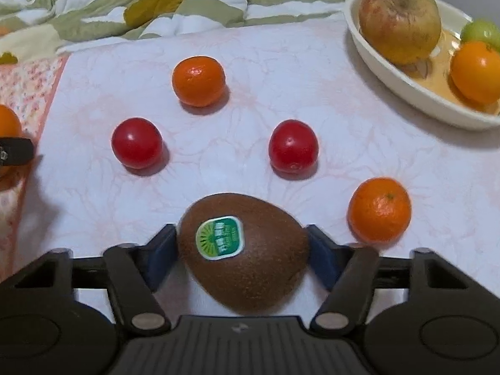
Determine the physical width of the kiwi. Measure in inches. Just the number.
2.1

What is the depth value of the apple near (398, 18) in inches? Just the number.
7.9

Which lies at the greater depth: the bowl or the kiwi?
bowl

